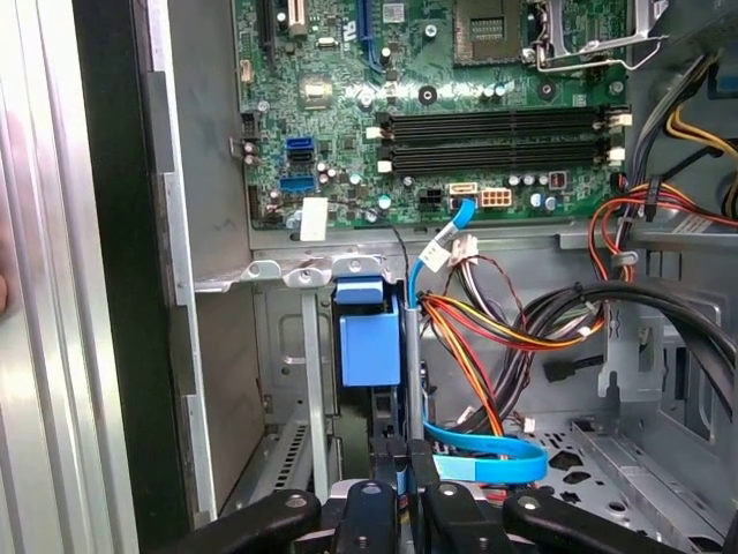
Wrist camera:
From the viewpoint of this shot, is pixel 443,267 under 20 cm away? no
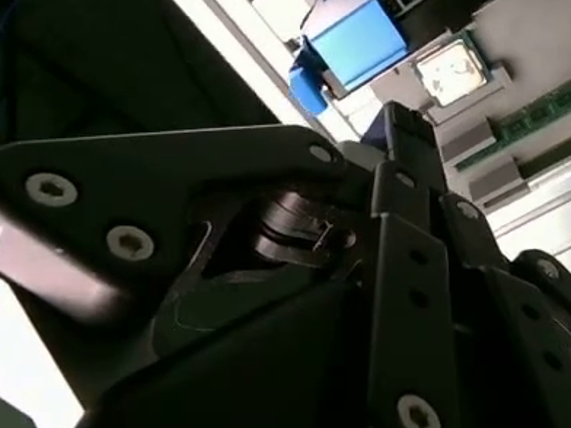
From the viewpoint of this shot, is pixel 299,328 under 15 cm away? yes
